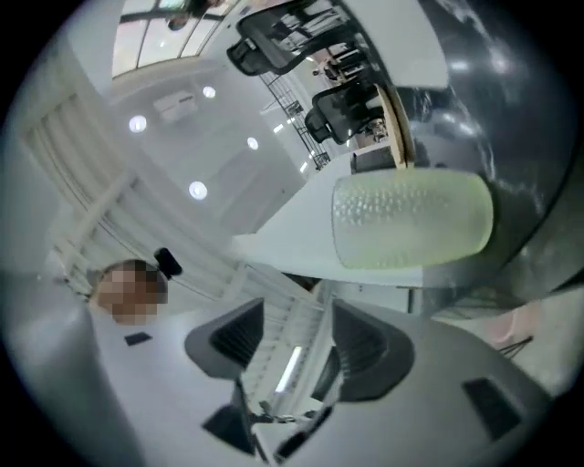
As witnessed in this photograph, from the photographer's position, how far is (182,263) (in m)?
1.37
